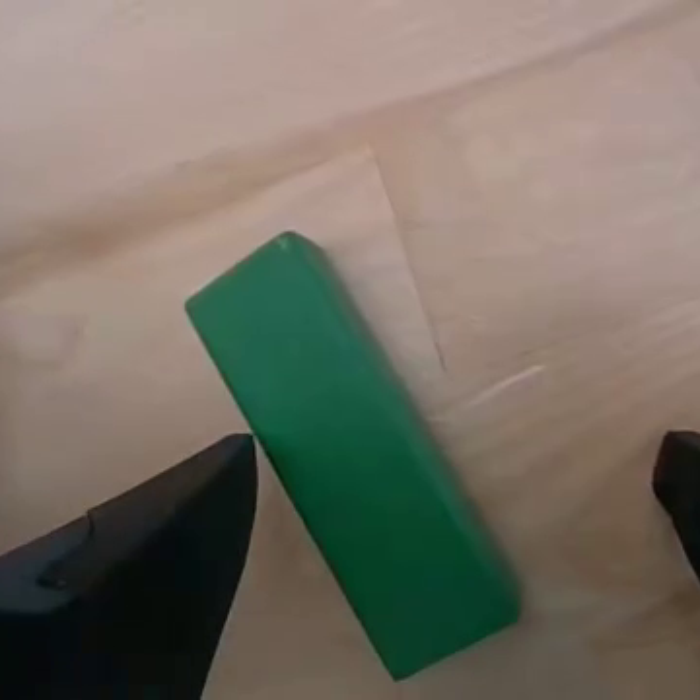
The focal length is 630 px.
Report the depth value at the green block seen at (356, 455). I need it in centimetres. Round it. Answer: Roughly 11 centimetres from the viewpoint.
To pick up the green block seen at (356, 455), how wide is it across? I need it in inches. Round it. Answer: 1 inch wide.
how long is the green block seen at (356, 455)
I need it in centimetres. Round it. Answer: I'd guess 8 centimetres.
